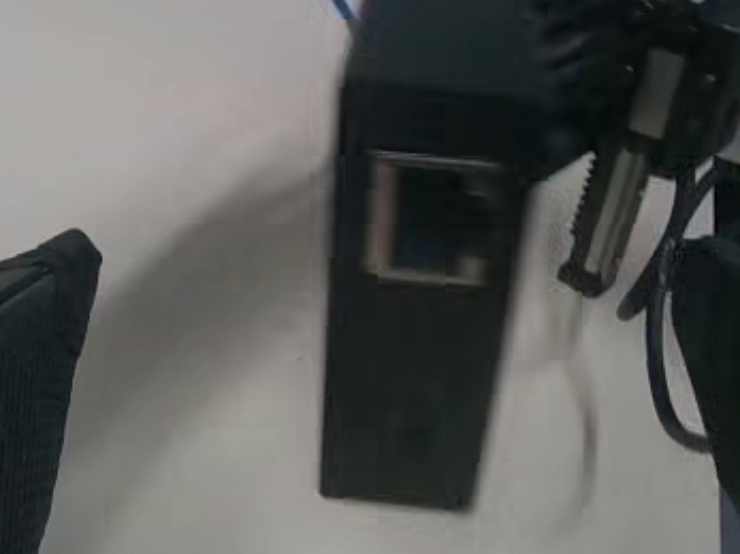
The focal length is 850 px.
camera to the box at (427, 256) distance pls
10.8 cm.
I'm trying to figure out if pixel (233, 165) or pixel (651, 24) is closer to the camera. Which?
Pixel (651, 24).
Compared with pixel (647, 35), is pixel (150, 489) farther from the camera?
Yep.
What depth does the camera see pixel (250, 220) at?
27.5 cm.
Report the depth value at pixel (350, 380).
12.1 cm.
Less than 20 cm from the camera: is that where pixel (453, 418) is?
Yep.
The box at (427, 256) and pixel (150, 489): distance?
11.0 cm.
